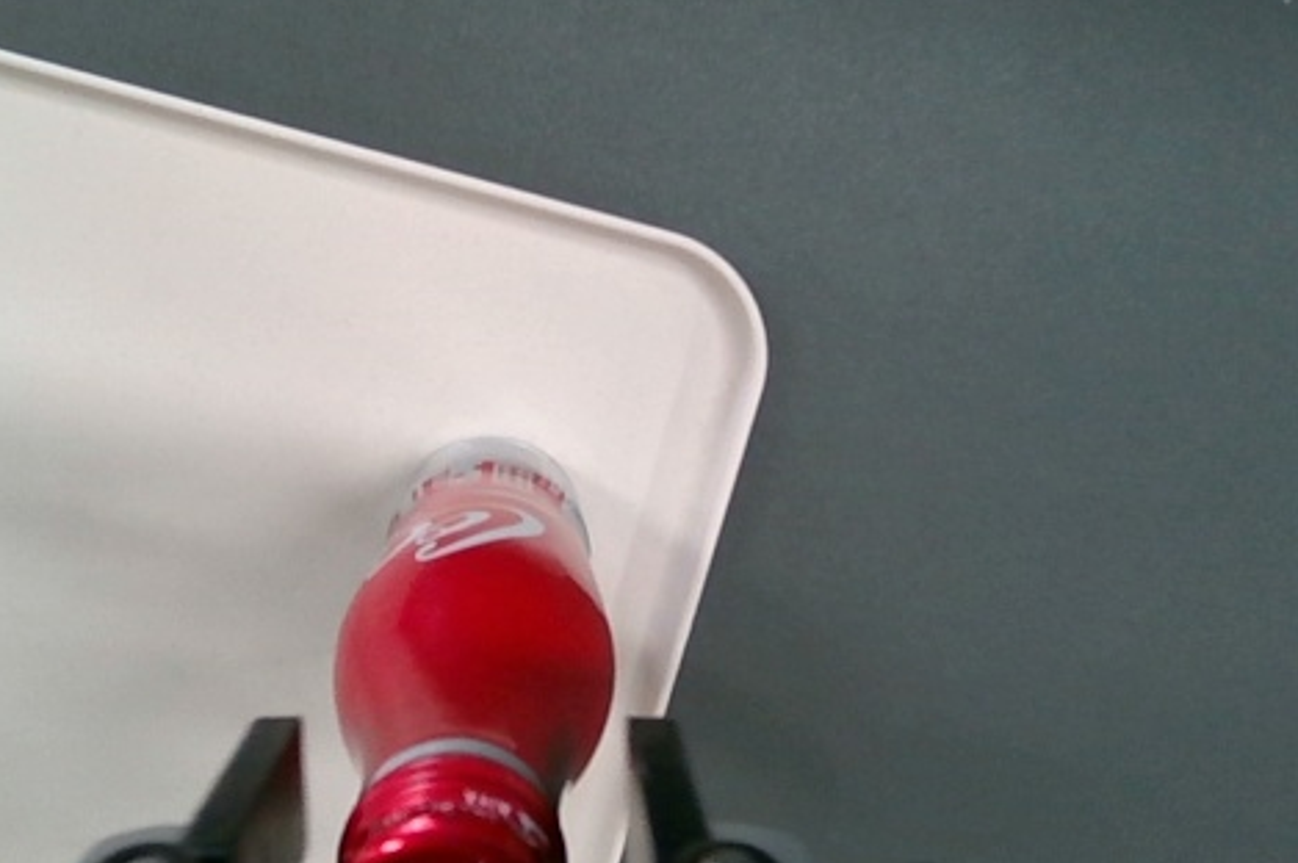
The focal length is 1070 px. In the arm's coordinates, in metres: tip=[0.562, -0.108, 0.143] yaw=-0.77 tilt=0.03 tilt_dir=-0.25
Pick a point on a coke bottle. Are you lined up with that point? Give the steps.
Coke bottle: at (463, 778)
Spot straight below the gripper: (449, 771)
Offset right in the image ≈ 0.002 m
Offset up in the image ≈ 0.008 m
Image right, in the arm's axes = (cos(yaw), sin(yaw)) = (cos(-0.77), sin(-0.77)) = (0.718, -0.696)
Image up, in the arm's axes = (-sin(yaw), cos(yaw)) = (0.696, 0.718)
Move = offset right × image right + offset up × image up = 0.002 × (0.718, -0.696) + 0.008 × (0.696, 0.718) = (0.007, 0.004) m
New position = tip + move = (0.562, -0.108) + (0.007, 0.004) = (0.569, -0.104) m
Distance to move = √(0.007² + 0.004²) = 0.008 m
Lined up (within 0.02 m)? 0.008 < 0.02, so yes
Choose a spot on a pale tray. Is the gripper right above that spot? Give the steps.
Pale tray: at (34, 435)
Spot straight below the gripper: (449, 771)
Offset right in the image ≈ -0.118 m
Offset up in the image ≈ 0.032 m
Image right, in the arm's axes = (cos(yaw), sin(yaw)) = (cos(-0.77), sin(-0.77)) = (0.718, -0.696)
Image up, in the arm's axes = (-sin(yaw), cos(yaw)) = (0.696, 0.718)
Move = offset right × image right + offset up × image up = -0.118 × (0.718, -0.696) + 0.032 × (0.696, 0.718) = (-0.062, 0.105) m
New position = tip + move = (0.562, -0.108) + (-0.062, 0.105) = (0.500, -0.003) m
Distance to move = √((-0.062)² + 0.105²) = 0.122 m
Lined up (within 0.02 m)? 0.122 ≥ 0.02, so no
